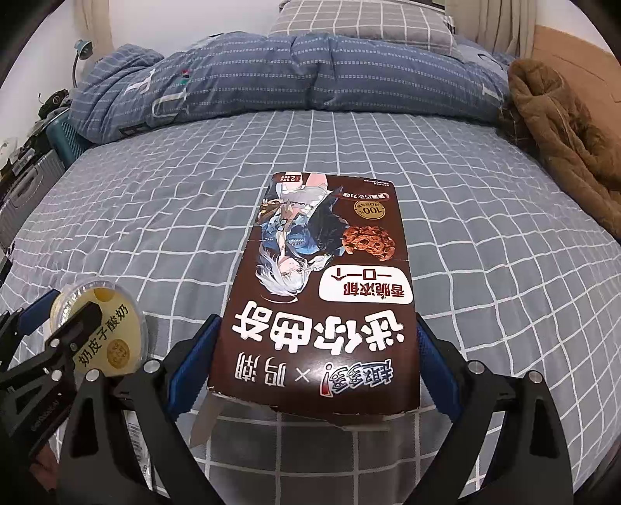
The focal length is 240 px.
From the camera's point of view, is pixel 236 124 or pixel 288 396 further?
pixel 236 124

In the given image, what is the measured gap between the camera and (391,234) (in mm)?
130

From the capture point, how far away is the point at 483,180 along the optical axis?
1.039 feet

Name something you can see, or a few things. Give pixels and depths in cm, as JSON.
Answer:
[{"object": "brown cookie box", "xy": [322, 295], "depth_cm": 10.8}]

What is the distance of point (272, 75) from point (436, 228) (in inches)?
20.32

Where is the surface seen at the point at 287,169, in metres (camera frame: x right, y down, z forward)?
(-0.042, -0.123, 0.335)

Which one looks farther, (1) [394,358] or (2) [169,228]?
(2) [169,228]

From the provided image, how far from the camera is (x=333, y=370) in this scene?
0.285ft

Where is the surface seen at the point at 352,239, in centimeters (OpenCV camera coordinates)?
(1.9, -0.8, 12.8)

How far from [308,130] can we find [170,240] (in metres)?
0.360

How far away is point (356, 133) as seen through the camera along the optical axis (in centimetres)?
44.1

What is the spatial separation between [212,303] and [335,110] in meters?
0.564

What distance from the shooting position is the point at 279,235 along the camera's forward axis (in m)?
0.131

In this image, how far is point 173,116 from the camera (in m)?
0.536

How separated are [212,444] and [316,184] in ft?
0.646

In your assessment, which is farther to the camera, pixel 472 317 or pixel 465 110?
pixel 465 110

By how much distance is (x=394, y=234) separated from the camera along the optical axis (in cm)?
13.0

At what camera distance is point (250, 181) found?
1.020 feet
